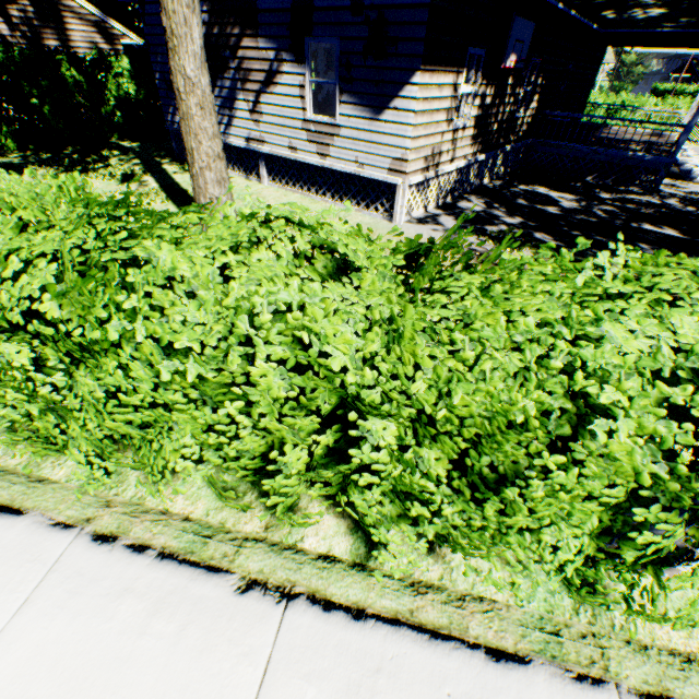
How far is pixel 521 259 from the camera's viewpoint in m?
2.34

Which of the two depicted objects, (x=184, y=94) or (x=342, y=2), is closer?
(x=184, y=94)

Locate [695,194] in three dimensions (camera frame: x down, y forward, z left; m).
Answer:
(-5.70, 12.90, -12.76)

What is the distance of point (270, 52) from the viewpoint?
29.0 ft

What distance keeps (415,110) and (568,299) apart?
699cm

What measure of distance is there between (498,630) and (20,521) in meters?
3.80

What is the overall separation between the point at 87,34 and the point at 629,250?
28208 mm

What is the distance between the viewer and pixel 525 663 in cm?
232

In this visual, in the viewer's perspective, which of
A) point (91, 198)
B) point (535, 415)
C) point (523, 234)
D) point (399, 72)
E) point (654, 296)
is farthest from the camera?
point (523, 234)

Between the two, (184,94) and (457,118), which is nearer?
(184,94)

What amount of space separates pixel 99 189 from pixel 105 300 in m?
10.7

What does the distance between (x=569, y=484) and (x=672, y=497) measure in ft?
1.91

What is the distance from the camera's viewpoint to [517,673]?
2281mm

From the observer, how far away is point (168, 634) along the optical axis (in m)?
2.35

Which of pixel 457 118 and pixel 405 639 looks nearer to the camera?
pixel 405 639

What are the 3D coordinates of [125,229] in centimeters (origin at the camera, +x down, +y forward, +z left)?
(-96, 281, 181)

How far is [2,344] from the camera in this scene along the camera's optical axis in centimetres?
241

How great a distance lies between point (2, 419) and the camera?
2.84m

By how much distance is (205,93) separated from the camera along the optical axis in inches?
251

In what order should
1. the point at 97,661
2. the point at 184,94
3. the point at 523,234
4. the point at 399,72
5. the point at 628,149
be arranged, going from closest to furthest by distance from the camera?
the point at 97,661 → the point at 184,94 → the point at 399,72 → the point at 523,234 → the point at 628,149

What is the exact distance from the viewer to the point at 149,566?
2.66 meters

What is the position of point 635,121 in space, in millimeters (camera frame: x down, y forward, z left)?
(-8114, 12453, -10177)

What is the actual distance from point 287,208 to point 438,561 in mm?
9066
